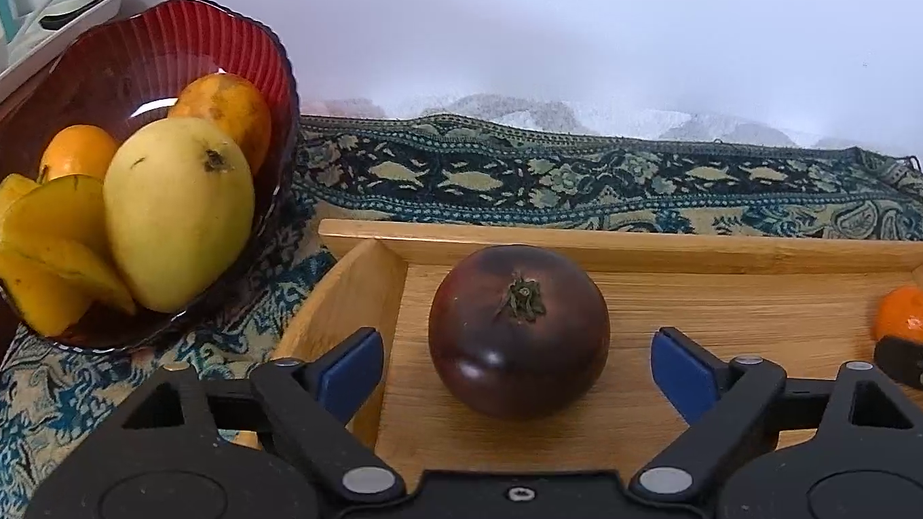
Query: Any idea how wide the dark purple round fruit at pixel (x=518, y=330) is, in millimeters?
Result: about 64 millimeters
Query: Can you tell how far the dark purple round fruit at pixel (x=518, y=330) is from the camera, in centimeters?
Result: about 16.2 centimeters
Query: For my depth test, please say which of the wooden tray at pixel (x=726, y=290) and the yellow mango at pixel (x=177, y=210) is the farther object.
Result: the wooden tray
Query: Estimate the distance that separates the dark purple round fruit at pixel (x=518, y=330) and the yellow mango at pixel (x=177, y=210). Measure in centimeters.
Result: about 14.1 centimeters
